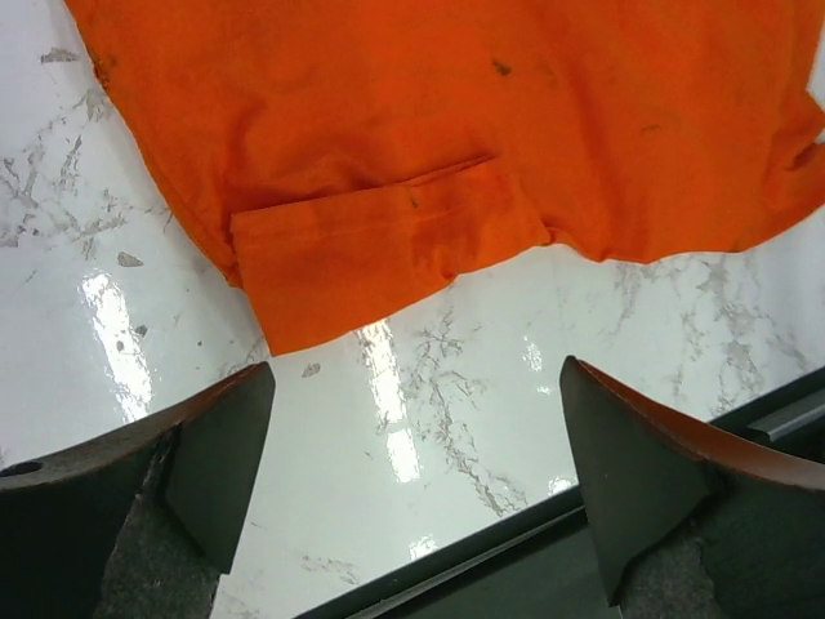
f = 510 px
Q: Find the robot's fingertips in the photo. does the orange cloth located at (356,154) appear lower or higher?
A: higher
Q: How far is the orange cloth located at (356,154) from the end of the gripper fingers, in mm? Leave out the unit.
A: 158
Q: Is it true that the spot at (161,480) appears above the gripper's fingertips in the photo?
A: no
